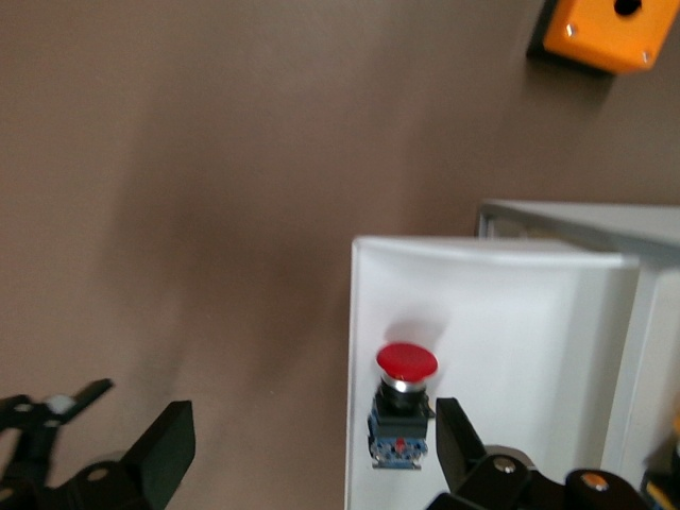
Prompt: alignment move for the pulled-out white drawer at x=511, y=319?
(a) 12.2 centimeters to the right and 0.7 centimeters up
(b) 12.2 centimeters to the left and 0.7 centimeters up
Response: (a) 12.2 centimeters to the right and 0.7 centimeters up

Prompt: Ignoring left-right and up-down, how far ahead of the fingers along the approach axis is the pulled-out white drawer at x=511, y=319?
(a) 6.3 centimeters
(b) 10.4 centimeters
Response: (b) 10.4 centimeters

